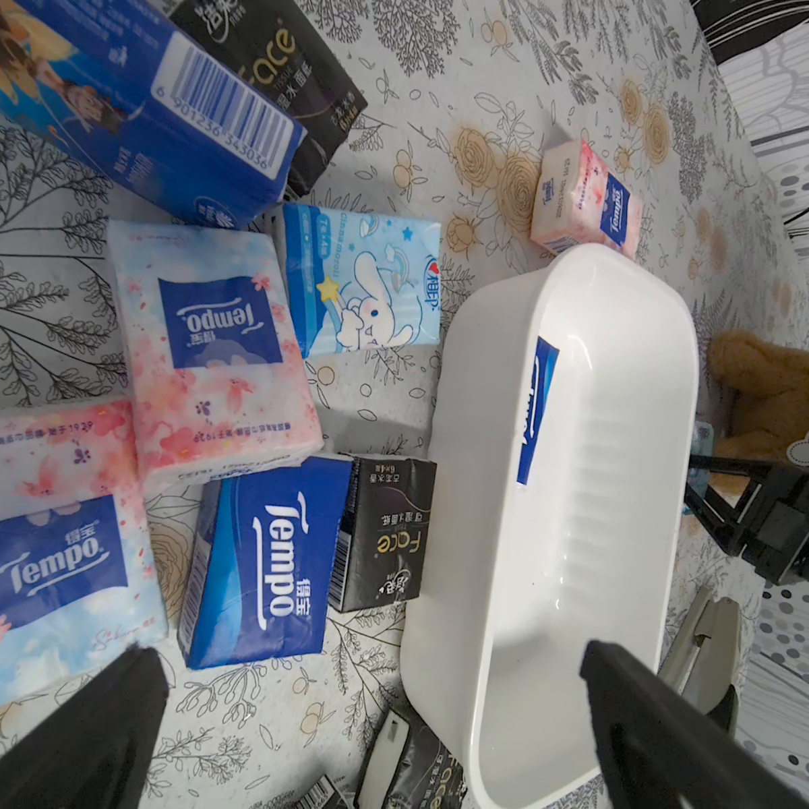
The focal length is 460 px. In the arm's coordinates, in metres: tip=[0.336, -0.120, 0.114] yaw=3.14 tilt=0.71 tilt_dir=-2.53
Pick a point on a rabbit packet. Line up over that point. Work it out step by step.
Rabbit packet: at (363, 274)
Going straight down, the gripper lands at: (238, 550)
Offset right in the image: about 0.051 m
Offset up in the image: about 0.091 m
Image right, in the arm's axes = (cos(yaw), sin(yaw)) = (cos(3.14), sin(3.14)) = (-1.000, 0.002)
Image up, in the arm's axes = (-sin(yaw), cos(yaw)) = (-0.002, -1.000)
Move = offset right * image right + offset up * image up = 0.051 * (-1.000, 0.002) + 0.091 * (-0.002, -1.000) = (-0.051, -0.091) m
Target = tip + move = (0.336, -0.120) + (-0.051, -0.091) = (0.285, -0.211) m
Length of the move = sqrt((-0.051)^2 + (-0.091)^2) = 0.104 m
Lined up before moving (within 0.02 m)? 0.104 >= 0.02, so no
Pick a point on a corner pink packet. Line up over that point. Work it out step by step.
Corner pink packet: at (587, 209)
Going straight down, the gripper lands at: (238, 550)
Offset right in the image: about 0.201 m
Offset up in the image: about 0.139 m
Image right, in the arm's axes = (cos(yaw), sin(yaw)) = (cos(3.14), sin(3.14)) = (-1.000, 0.002)
Image up, in the arm's axes = (-sin(yaw), cos(yaw)) = (-0.002, -1.000)
Move = offset right * image right + offset up * image up = 0.201 * (-1.000, 0.002) + 0.139 * (-0.002, -1.000) = (-0.201, -0.139) m
Target = tip + move = (0.336, -0.120) + (-0.201, -0.139) = (0.135, -0.259) m
Length of the move = sqrt((-0.201)^2 + (-0.139)^2) = 0.244 m
Lined up before moving (within 0.02 m)? 0.244 >= 0.02, so no
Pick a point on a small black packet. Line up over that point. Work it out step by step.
Small black packet: at (389, 495)
Going straight down, the gripper lands at: (238, 550)
Offset right in the image: about 0.068 m
Offset up in the image: about 0.006 m
Image right, in the arm's axes = (cos(yaw), sin(yaw)) = (cos(3.14), sin(3.14)) = (-1.000, 0.002)
Image up, in the arm's axes = (-sin(yaw), cos(yaw)) = (-0.002, -1.000)
Move = offset right * image right + offset up * image up = 0.068 * (-1.000, 0.002) + 0.006 * (-0.002, -1.000) = (-0.068, -0.006) m
Target = tip + move = (0.336, -0.120) + (-0.068, -0.006) = (0.268, -0.126) m
Length of the move = sqrt((-0.068)^2 + (-0.006)^2) = 0.068 m
Lined up before moving (within 0.02 m)? 0.068 >= 0.02, so no
